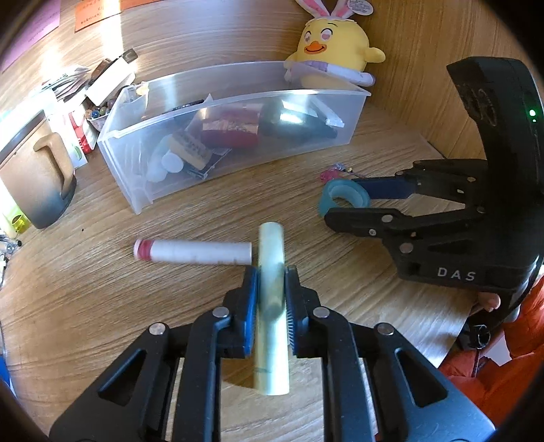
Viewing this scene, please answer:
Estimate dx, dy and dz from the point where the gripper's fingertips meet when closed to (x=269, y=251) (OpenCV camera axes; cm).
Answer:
(-0.1, -1.6, -0.2)

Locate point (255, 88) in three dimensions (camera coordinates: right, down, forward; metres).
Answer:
(-0.024, -0.202, 0.274)

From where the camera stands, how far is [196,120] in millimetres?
129

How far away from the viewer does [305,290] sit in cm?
9.2

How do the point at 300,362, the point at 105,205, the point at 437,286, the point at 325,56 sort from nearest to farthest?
the point at 300,362 < the point at 437,286 < the point at 105,205 < the point at 325,56

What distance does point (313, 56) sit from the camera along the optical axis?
0.276 meters

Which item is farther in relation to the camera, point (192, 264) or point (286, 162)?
point (286, 162)

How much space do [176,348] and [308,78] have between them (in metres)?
0.332

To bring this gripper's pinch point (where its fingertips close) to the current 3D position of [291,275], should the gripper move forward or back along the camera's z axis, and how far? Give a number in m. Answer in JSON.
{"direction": "back", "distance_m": 0.024}

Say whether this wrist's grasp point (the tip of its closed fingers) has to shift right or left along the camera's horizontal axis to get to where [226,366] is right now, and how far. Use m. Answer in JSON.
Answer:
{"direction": "left", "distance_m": 0.025}

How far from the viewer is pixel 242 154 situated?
180 millimetres

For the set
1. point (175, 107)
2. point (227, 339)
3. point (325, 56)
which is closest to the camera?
point (227, 339)

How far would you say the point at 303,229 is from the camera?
0.517 ft

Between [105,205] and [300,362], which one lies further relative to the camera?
[105,205]

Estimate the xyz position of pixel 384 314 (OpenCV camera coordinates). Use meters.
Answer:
(0.077, 0.063, 0.117)

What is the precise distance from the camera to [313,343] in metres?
0.064

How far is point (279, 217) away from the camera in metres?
0.164

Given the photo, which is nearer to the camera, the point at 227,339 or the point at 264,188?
the point at 227,339

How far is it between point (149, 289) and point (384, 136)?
1.146 feet

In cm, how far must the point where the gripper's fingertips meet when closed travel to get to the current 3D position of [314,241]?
4.3

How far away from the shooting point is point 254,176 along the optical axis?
19.1 centimetres

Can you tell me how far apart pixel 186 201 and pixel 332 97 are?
16.4 cm

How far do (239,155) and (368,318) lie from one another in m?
0.165

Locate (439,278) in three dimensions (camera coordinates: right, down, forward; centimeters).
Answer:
(7.7, 2.7, 7.1)

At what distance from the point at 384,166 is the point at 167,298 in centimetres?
25.6

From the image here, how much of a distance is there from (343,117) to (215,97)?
0.181 metres

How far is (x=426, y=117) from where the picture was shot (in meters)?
0.270
